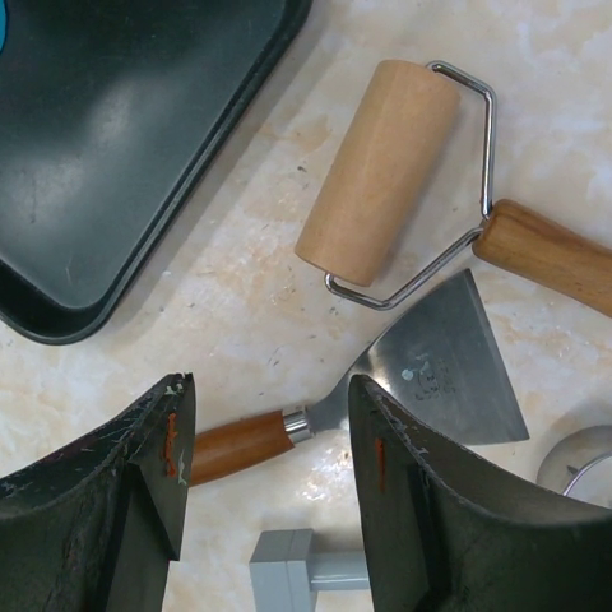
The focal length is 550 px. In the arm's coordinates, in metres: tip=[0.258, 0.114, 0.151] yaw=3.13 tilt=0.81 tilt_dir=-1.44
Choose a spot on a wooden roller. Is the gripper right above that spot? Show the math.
Wooden roller: pixel (393, 140)
Going straight down, the gripper lands at: (314, 329)
Error right in the image ≈ 0.036 m
Error up in the image ≈ 0.085 m
Image right, in the arm's axes = (cos(yaw), sin(yaw)) = (cos(3.13), sin(3.13)) = (-1.000, 0.012)
Image up, in the arm's axes = (-sin(yaw), cos(yaw)) = (-0.012, -1.000)
Move = error right × image right + error up × image up = 0.036 × (-1.000, 0.012) + 0.085 × (-0.012, -1.000) = (-0.037, -0.085) m
Target = tip + move = (0.258, 0.114) + (-0.037, -0.085) = (0.221, 0.029) m
Length of the move = √((-0.037)² + (-0.085)²) = 0.093 m
Lined up (within 0.02 m)? 0.093 ≥ 0.02, so no
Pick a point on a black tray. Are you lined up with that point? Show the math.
Black tray: pixel (119, 88)
Going straight down, the gripper lands at: (314, 329)
Error right in the image ≈ -0.103 m
Error up in the image ≈ 0.126 m
Image right, in the arm's axes = (cos(yaw), sin(yaw)) = (cos(3.13), sin(3.13)) = (-1.000, 0.012)
Image up, in the arm's axes = (-sin(yaw), cos(yaw)) = (-0.012, -1.000)
Move = error right × image right + error up × image up = -0.103 × (-1.000, 0.012) + 0.126 × (-0.012, -1.000) = (0.101, -0.127) m
Target = tip + move = (0.258, 0.114) + (0.101, -0.127) = (0.359, -0.013) m
Length of the move = √(0.101² + (-0.127)²) = 0.162 m
Lined up (within 0.02 m)? 0.162 ≥ 0.02, so no
